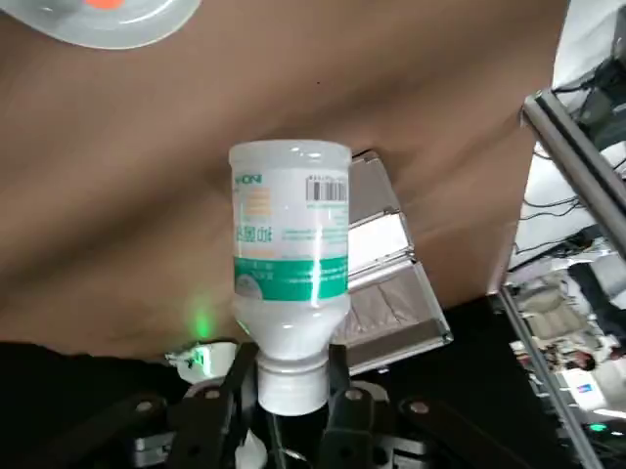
(1) To centre the white plate seen at 138,23 by extending the frame, which side should I extend, right or left? Return JSON.
Solution: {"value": "left"}
(2) Is it false that the white plate seen at 138,23 sits right of the photo's centre? Return JSON.
Solution: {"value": "yes"}
